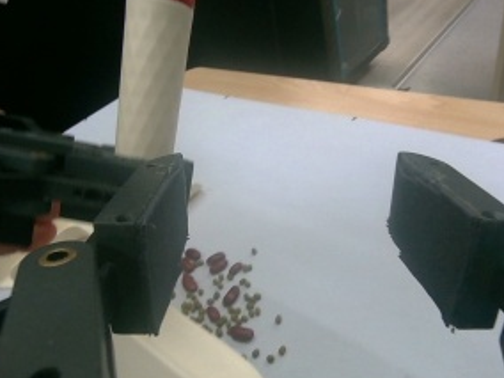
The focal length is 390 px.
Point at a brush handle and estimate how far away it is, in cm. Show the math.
Pixel: (151, 78)
Endpoints: (122, 60), (185, 66)
Size in pixels = √((185 - 122)² + (66 - 60)²) = 63 px
Real size ≈ 2.2 cm
Depth = focal length × real size / size in pixels = 390 × 2.2 / 63 = 13.6 cm
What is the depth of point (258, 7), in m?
1.353
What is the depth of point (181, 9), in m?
0.131
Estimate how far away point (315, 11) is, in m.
1.404
